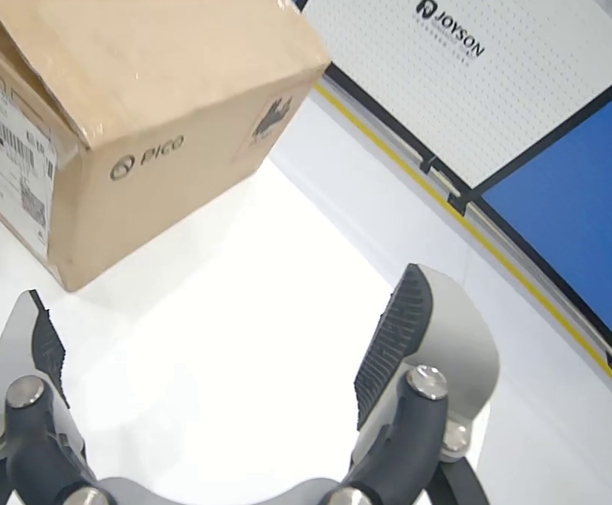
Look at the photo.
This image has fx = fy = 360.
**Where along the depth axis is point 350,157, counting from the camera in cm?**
~199 centimetres

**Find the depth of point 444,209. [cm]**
~224 centimetres

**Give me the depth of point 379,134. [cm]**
~232 centimetres

